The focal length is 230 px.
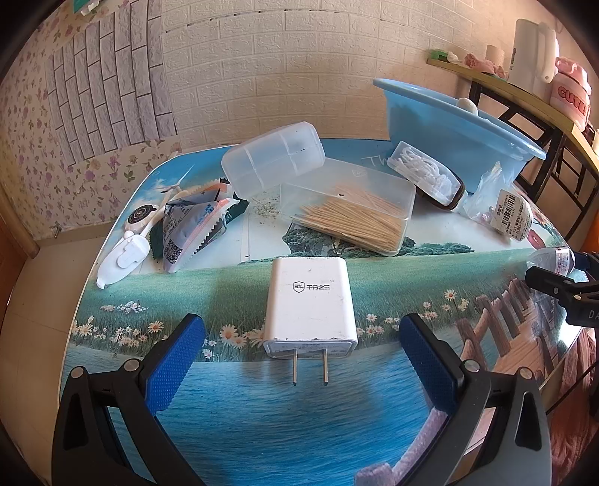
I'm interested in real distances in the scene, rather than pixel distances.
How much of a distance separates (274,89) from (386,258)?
27.61 inches

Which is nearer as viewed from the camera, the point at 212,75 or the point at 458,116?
the point at 458,116

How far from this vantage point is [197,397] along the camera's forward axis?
8.6 centimetres

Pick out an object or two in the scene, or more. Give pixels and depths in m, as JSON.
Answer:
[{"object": "frosted lidded case", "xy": [273, 160], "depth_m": 0.124}, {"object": "white wall charger", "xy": [310, 303], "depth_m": 0.095}, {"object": "floss-pick box", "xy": [426, 179], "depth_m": 0.147}]

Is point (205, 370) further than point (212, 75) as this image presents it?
No

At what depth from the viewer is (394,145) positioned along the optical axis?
0.26 meters

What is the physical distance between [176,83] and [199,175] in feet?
2.03

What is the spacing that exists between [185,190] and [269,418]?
21.4 centimetres

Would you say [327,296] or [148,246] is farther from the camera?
[148,246]

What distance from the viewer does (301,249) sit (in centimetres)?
15.1

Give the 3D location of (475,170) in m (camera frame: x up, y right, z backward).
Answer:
(0.083, 0.182, -0.178)

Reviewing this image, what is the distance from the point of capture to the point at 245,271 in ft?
0.46

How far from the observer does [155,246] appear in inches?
5.77

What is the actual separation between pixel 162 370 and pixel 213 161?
25.1 cm

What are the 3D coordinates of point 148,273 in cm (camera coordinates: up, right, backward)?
(-1.6, -10.8, -13.7)

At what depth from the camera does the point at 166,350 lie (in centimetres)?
7.2

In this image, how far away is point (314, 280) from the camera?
0.10 meters

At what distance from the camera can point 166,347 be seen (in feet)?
0.24
